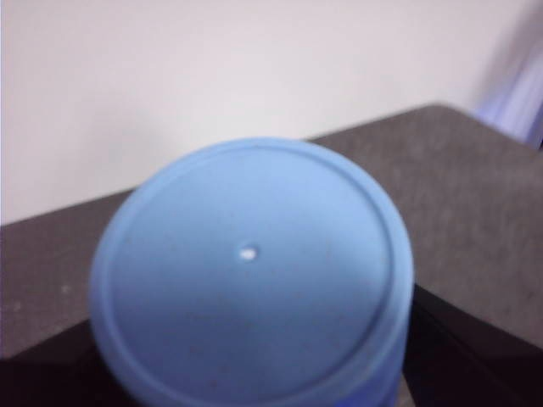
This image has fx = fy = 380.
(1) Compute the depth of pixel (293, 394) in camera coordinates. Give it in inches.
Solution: Looks like 2.8 in.
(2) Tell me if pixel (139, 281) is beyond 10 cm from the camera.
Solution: no
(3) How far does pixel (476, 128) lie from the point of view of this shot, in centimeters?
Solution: About 94.1 cm.
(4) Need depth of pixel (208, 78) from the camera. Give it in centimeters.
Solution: 69.6 cm or so.
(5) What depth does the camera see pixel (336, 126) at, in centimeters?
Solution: 92.3 cm.
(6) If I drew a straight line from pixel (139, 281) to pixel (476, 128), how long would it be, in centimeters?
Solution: About 101.8 cm.
